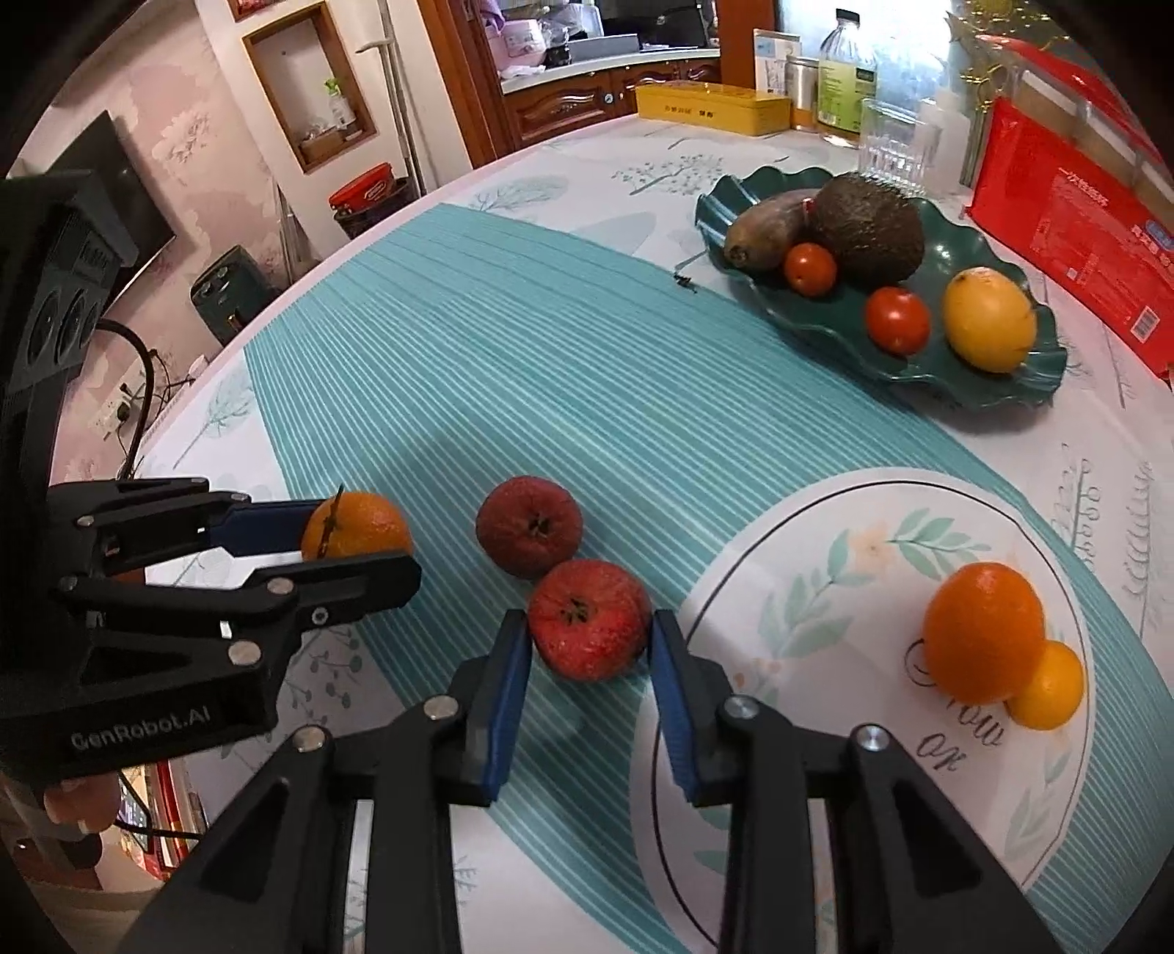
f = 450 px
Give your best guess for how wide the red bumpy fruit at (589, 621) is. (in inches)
1.2
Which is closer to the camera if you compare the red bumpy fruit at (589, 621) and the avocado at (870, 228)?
red bumpy fruit
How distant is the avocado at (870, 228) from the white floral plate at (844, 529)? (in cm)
14.4
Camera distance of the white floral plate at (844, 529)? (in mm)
142
